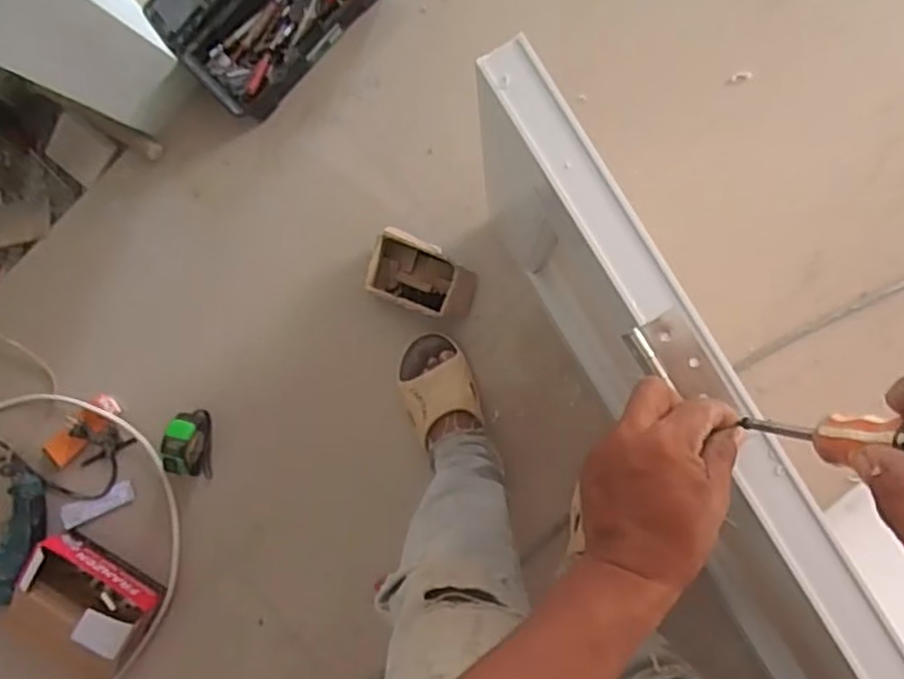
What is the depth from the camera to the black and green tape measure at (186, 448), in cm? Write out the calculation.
Opposite edges: (196, 409), (195, 477)
True size across the line of sight ≈ 10.2 cm
Size in pixels = √((196 - 195)² + (477 - 409)²) = 68 px
Focal length ≈ 720 px
Distance from the camera = focal length × true size / size in pixels = 720 × 10.2 / 68 = 108.0 cm
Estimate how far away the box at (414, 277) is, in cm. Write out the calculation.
Opposite edges: (372, 255), (474, 299)
True size across the line of sight ≈ 16.2 cm
Size in pixels = √((474 - 372)² + (299 - 255)²) = 111 px
Distance from the camera = focal length × true size / size in pixels = 720 × 16.2 / 111 = 105.1 cm
